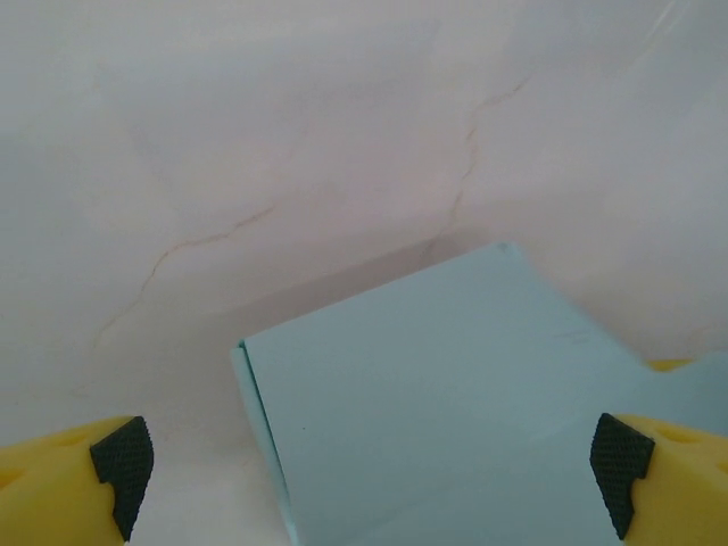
(1) Need depth of the surface at (538, 64) from the camera.
Solution: 36.3 centimetres, roughly.
(2) Need depth of the surface at (431, 247) from the camera.
Solution: 28.3 centimetres, roughly.
(3) Need depth of the surface at (156, 88) from the camera.
Solution: 31.8 centimetres, roughly.
(4) Need depth of the surface at (297, 77) from the camera.
Solution: 33.4 centimetres, roughly.
(5) Need depth of the surface at (213, 57) from the camera.
Solution: 33.5 centimetres, roughly.
(6) Need depth of the surface at (1, 183) from the camera.
Solution: 27.5 centimetres, roughly.
